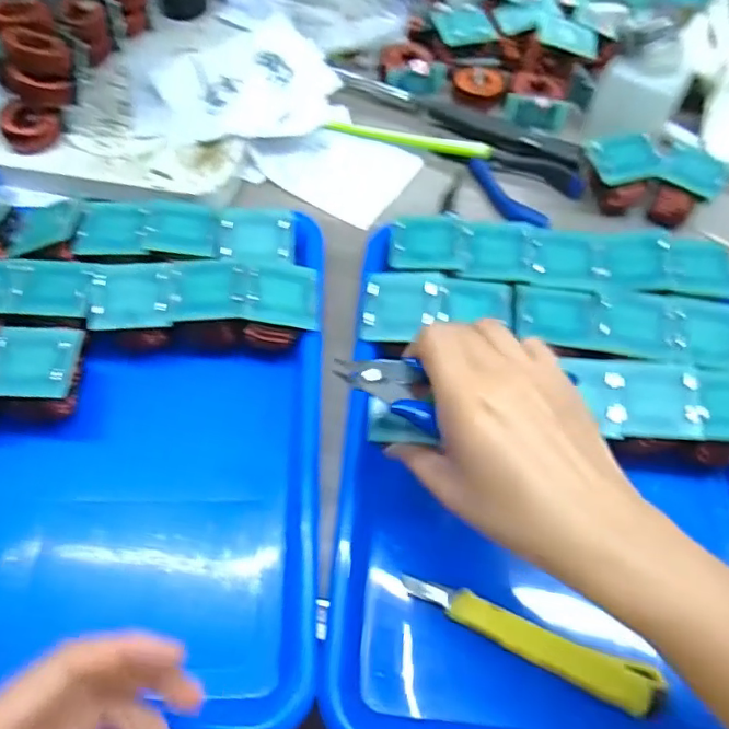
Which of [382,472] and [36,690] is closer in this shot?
[36,690]

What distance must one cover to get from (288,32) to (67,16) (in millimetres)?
177

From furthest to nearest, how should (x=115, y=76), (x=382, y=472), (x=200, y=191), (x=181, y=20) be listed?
1. (x=181, y=20)
2. (x=115, y=76)
3. (x=200, y=191)
4. (x=382, y=472)

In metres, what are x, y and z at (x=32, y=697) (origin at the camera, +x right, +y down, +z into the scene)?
(-0.115, 0.115, 0.214)

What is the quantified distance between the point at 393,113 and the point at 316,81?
3.09 inches

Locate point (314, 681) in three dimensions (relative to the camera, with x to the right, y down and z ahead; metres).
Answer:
(-0.024, 0.150, 0.295)

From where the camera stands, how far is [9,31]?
44.1cm

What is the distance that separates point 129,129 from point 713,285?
44.0cm

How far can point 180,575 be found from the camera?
34.3 cm

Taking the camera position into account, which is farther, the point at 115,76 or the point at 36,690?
the point at 115,76

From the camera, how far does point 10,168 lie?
480mm

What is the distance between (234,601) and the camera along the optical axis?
13.26 inches

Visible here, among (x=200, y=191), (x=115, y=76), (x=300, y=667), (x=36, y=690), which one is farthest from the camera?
(x=115, y=76)

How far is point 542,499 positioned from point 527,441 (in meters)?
0.023

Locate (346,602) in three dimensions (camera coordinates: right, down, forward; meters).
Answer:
(-0.009, 0.120, 0.316)

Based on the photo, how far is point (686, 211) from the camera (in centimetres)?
49.2

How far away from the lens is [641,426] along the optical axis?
0.350 meters

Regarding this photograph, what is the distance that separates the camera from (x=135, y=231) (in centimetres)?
40.6

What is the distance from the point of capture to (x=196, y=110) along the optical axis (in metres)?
0.511

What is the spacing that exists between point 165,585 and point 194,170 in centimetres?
30.2

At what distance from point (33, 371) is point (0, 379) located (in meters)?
0.017

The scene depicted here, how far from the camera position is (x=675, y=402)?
353 mm

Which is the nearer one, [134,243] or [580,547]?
[580,547]
